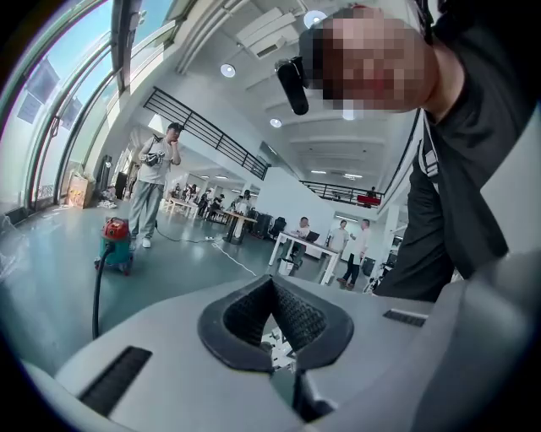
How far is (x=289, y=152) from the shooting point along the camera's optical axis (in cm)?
805.7

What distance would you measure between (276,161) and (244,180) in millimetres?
3425

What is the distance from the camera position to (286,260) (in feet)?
7.793

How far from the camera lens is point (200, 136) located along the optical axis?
13.263ft

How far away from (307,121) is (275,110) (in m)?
1.660

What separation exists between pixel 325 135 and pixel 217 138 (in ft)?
17.688

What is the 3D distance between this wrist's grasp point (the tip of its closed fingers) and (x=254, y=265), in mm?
2409

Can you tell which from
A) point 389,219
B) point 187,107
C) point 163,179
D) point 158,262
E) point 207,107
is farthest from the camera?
point 207,107

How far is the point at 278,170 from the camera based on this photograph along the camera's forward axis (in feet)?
21.189

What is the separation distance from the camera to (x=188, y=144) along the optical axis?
3.636m

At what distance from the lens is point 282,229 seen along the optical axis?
5.481 meters

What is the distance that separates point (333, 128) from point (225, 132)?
5131 millimetres

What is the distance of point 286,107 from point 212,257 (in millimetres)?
6855

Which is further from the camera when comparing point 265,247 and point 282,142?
point 282,142

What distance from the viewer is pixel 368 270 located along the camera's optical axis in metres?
4.799

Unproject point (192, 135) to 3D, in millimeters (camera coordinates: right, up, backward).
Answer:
(-2741, 2772, -3647)

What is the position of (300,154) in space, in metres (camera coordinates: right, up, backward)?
(2.080, 4.134, -8.271)

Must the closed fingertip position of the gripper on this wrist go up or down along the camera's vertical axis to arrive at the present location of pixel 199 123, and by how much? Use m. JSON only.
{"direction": "up", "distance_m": 3.431}

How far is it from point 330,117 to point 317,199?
388.8cm

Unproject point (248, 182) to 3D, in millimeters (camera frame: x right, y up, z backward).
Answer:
(-1132, 1596, -6285)

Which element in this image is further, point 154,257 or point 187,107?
point 187,107

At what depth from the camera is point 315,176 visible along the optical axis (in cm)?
1032.6

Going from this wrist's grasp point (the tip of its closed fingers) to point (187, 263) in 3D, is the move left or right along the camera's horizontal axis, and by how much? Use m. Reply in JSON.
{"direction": "left", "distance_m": 1.137}

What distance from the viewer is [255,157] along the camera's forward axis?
6.427m

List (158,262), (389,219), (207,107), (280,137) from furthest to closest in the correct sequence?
(280,137) > (207,107) > (389,219) > (158,262)

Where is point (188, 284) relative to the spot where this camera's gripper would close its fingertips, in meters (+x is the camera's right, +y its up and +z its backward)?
(-0.869, -0.696, -1.003)

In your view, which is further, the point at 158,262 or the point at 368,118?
the point at 368,118
